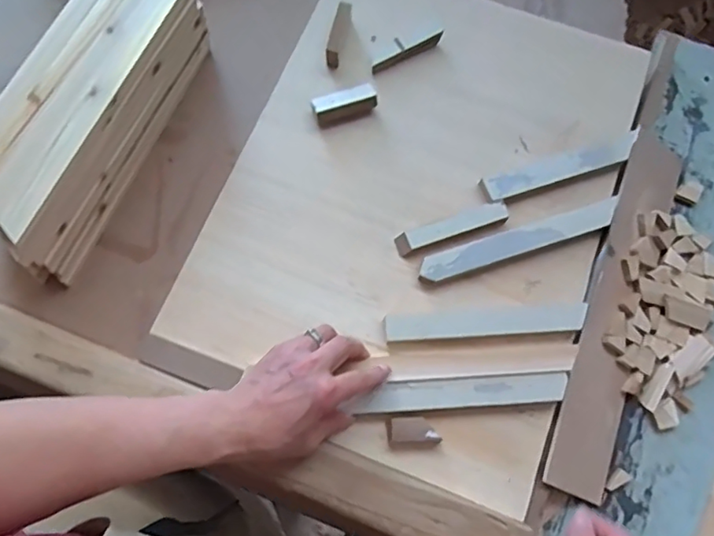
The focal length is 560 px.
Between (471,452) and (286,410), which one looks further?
(471,452)

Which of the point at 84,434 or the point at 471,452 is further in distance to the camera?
the point at 471,452

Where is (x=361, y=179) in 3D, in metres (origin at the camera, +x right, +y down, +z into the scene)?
(0.006, -0.103, 0.648)

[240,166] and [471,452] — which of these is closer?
[471,452]

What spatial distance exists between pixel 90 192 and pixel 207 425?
298 millimetres

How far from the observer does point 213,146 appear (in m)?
0.669

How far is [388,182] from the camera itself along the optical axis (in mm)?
643

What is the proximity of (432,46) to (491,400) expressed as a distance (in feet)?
1.444

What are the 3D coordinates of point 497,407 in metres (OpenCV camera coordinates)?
(0.143, 0.142, 0.569)

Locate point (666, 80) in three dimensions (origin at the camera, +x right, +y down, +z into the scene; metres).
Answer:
(0.410, -0.248, 0.736)

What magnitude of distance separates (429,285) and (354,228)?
0.347 feet

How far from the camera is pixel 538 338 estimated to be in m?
0.594

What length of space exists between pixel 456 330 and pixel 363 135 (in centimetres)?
25.6

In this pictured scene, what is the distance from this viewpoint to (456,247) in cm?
61.5

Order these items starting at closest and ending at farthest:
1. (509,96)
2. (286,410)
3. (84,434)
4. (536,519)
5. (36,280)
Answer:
(84,434)
(286,410)
(536,519)
(36,280)
(509,96)

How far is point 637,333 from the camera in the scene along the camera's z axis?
625mm

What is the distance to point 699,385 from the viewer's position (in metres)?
0.627

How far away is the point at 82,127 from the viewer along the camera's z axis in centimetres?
55.9

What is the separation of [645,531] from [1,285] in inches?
29.29

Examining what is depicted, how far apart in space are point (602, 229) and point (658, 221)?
0.090 meters

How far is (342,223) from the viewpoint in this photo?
2.060ft

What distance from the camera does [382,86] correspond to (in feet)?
2.271

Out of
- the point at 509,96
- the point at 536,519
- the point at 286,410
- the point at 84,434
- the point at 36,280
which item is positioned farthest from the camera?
the point at 509,96
